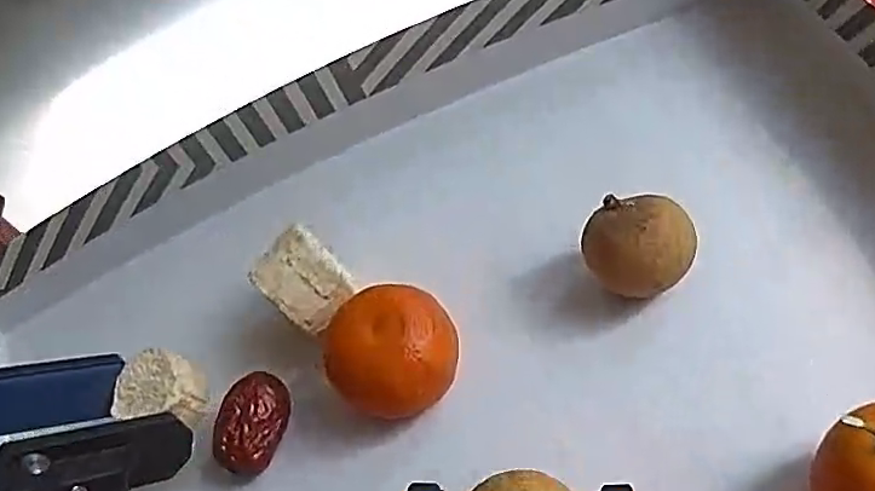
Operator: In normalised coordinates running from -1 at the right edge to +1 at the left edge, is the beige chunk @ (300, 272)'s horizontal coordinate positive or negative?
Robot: positive
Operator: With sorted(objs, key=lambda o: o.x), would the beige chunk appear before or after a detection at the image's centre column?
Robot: before
